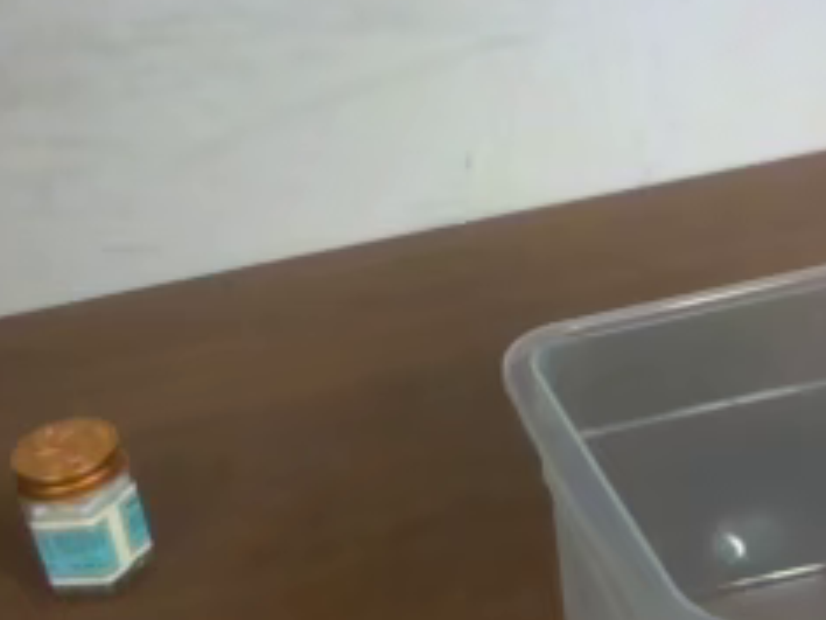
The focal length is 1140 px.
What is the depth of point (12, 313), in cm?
64.0
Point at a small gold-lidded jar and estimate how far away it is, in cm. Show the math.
Pixel: (75, 474)
Edges: (58, 421), (106, 589)
Apparent size = sqrt((106 - 58)^2 + (589 - 421)^2) = 175 px
True size ≈ 6.2 cm
Depth = focal length * true size / apparent size = 1140 * 6.2 / 175 = 40.4 cm
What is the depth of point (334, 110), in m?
0.599
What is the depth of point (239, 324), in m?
0.574
